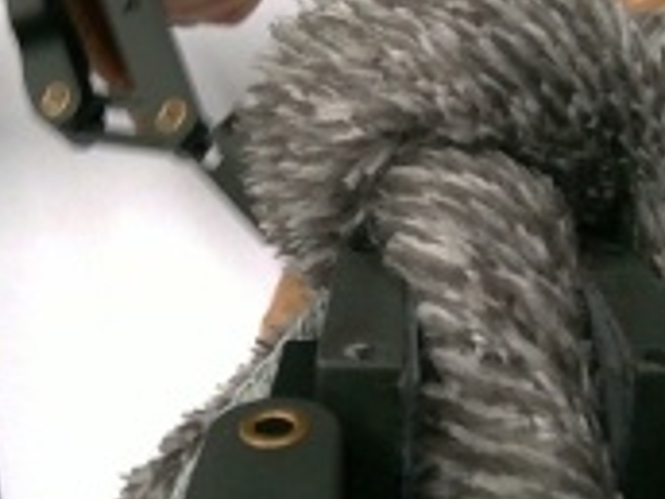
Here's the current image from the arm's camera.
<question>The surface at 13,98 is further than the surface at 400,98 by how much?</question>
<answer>26.0cm</answer>
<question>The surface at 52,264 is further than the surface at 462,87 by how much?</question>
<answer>21.0cm</answer>
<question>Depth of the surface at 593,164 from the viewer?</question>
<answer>9.4cm</answer>
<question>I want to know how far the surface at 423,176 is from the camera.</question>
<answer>8.9cm</answer>
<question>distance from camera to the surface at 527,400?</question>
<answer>7.6cm</answer>
